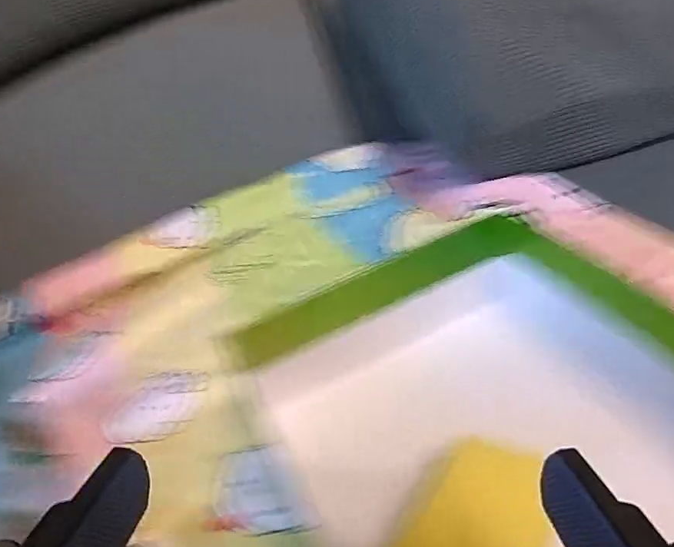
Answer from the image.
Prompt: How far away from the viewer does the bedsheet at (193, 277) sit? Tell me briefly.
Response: Roughly 0.516 m from the viewpoint.

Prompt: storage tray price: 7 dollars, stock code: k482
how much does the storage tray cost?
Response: 7 dollars

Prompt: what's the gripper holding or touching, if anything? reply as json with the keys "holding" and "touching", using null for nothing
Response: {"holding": null, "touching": null}

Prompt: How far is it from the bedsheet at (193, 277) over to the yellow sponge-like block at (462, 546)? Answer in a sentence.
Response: I'd say 0.420 m.

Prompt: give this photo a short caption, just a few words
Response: blurry view of a tray on colourful cloth

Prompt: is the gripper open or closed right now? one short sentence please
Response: the gripper is open.

